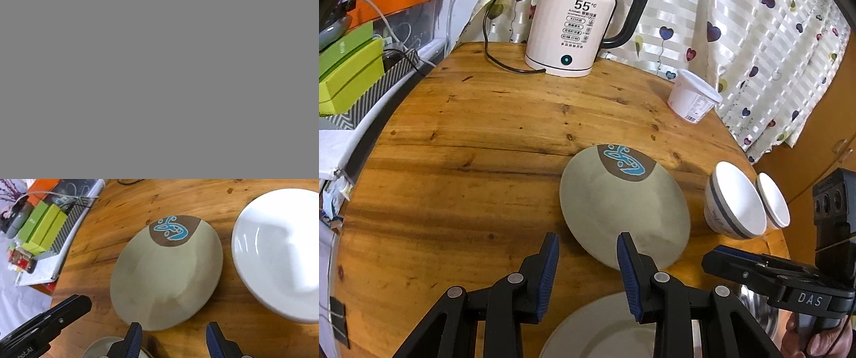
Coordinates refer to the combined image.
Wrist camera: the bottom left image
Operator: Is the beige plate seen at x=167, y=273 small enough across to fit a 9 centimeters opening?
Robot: No
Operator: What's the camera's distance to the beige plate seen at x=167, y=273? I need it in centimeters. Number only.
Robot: 20.4
